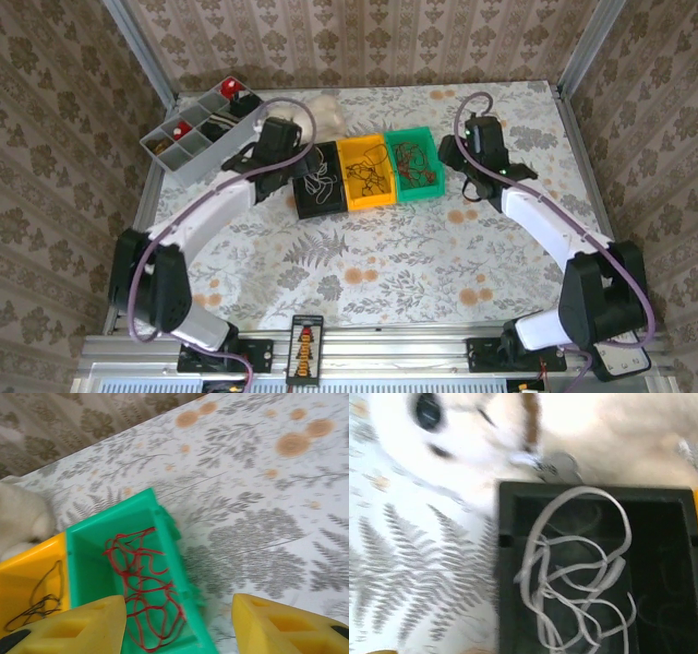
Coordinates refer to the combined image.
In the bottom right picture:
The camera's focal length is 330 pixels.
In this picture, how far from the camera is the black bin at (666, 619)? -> 20.2 centimetres
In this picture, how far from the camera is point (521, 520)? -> 20.2 centimetres
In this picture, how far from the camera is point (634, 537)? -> 24.6 centimetres
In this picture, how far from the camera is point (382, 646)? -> 22.0 centimetres
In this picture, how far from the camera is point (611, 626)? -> 23.9 centimetres
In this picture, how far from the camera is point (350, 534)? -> 24.2 centimetres
